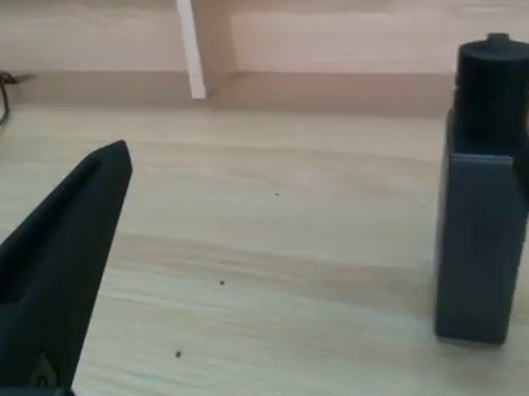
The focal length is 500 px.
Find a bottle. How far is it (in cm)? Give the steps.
Location: (481, 230)
Edges: (471, 340), (500, 33)
Apparent size = √((500 - 471)² + (340 - 33)²) = 308 px
True size ≈ 13.8 cm
Depth = focal length × true size / apparent size = 500 × 13.8 / 308 = 22.4 cm
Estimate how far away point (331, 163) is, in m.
0.395
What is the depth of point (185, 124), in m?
0.500
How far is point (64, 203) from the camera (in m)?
0.096
